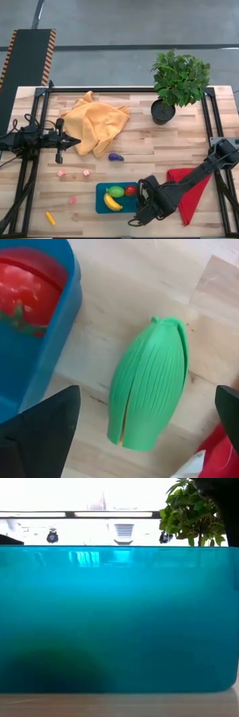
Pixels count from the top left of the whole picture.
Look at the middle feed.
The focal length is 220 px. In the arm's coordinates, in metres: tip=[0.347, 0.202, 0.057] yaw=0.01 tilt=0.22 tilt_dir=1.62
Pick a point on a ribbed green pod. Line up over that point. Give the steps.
Ribbed green pod: pixel (148, 391)
Where the gripper would land: (149, 377)
Error right in the image ≈ -0.001 m
Error up in the image ≈ -0.010 m
Image right, in the arm's axes = (cos(yaw), sin(yaw)) = (cos(0.01), sin(0.01)) = (1.000, 0.010)
Image up, in the arm's axes = (-sin(yaw), cos(yaw)) = (-0.010, 1.000)
Move = error right · image right + error up · image up = -0.001 · (1.000, 0.010) + (-0.010) · (-0.010, 1.000) = (-0.001, -0.010) m
New position = tip + move = (0.347, 0.202) + (-0.001, -0.010) = (0.346, 0.192) m
Distance to move = √((-0.001)² + (-0.010)²) = 0.010 m
Already lined up (within 0.02 m)? 0.010 < 0.02, so yes
